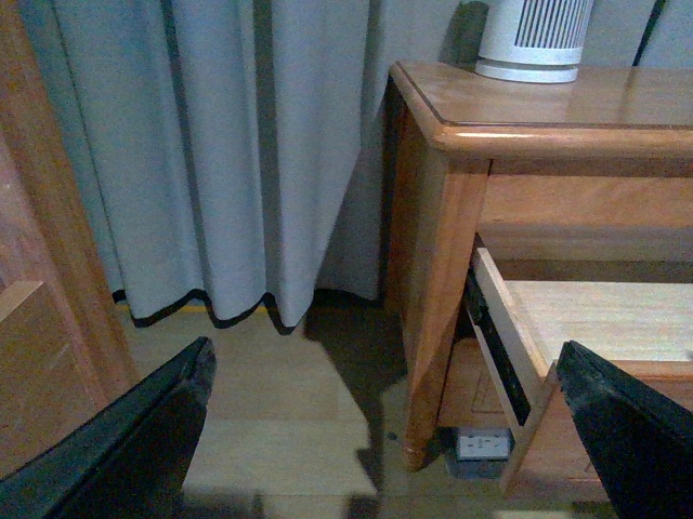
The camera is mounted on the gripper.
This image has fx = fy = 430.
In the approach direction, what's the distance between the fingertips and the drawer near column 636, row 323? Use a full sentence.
Counting only the direction the gripper points, the drawer near column 636, row 323 is ahead of the jaw tips by 21.9 centimetres.

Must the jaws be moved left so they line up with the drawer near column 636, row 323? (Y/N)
N.

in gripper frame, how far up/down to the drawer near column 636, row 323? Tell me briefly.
The gripper should go 16.1 centimetres down.

